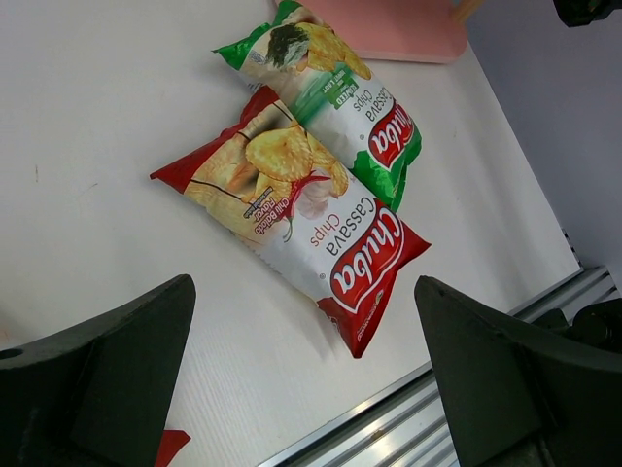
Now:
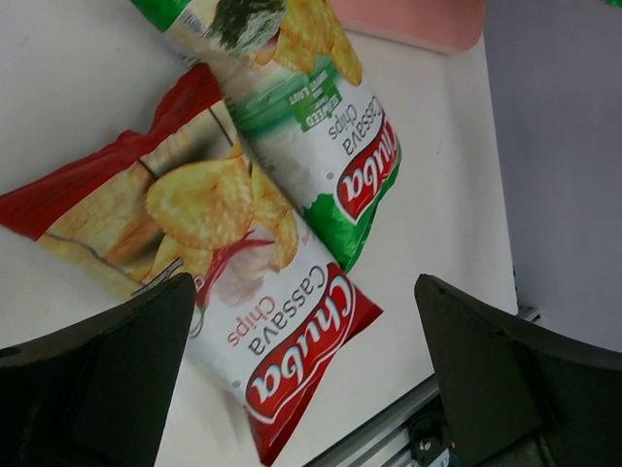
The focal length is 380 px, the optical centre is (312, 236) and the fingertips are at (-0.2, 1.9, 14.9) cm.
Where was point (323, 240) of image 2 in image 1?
[368, 188]
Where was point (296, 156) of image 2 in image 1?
[335, 127]
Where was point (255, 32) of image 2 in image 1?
[293, 53]
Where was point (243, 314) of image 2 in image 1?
[318, 225]
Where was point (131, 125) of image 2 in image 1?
[227, 127]
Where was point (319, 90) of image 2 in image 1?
[341, 81]
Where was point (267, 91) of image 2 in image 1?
[307, 88]
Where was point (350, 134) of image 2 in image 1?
[370, 108]
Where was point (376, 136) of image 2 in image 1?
[391, 110]
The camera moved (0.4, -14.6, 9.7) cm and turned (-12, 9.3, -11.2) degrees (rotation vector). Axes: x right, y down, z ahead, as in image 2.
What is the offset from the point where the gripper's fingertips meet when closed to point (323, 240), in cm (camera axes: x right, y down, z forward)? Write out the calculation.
Match in image 1: (368, 188)
Lens distortion: small
With the camera's turn undone = (368, 188) rotated by (12, -9.3, 11.2) degrees = (324, 112)
Shift in y = 112 - 240 = -128 px
Pixels from centre = 112 - 236 = -124 px
Depth = (focal length · move down - pixels from centre · move ahead) / shift = (380 · (-14.6) - (-124) · 9.7) / (-128) = (-5548 - (-1202.8)) / (-128) = -4345.2 / (-128) = 33.9 cm
Right of the camera = (x - centre x) · depth / focal length = (323 - 312) · 33.9 / 380 = 1.0 cm
Down from the camera = (y - centre y) · depth / focal length = (240 - 236) · 33.9 / 380 = 0.4 cm
From the fingertips = (right, down, depth) - fingertips = (1.0, 0.4, 33.9) - (-0.2, 1.9, 14.9) = (1.2, -1.5, 19.0) cm
Between the fingers? no
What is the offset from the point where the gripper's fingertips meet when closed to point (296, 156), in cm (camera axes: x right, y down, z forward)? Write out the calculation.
Match in image 1: (335, 127)
Lens distortion: small
With the camera's turn undone = (335, 127) rotated by (12, -9.3, 11.2) degrees = (303, 36)
Shift in y = 36 - 156 = -120 px
Pixels from centre = 36 - 236 = -200 px
Depth = (focal length · move down - pixels from centre · move ahead) / shift = (380 · (-14.6) - (-200) · 9.7) / (-120) = (-5548 - (-1940)) / (-120) = -3608 / (-120) = 30.1 cm
Right of the camera = (x - centre x) · depth / focal length = (296 - 312) · 30.1 / 380 = -1.3 cm
Down from the camera = (y - centre y) · depth / focal length = (156 - 236) · 30.1 / 380 = -6.3 cm
From the fingertips = (right, down, depth) - fingertips = (-1.3, -6.3, 30.1) - (-0.2, 1.9, 14.9) = (-1.1, -8.2, 15.2) cm
Between the fingers? no
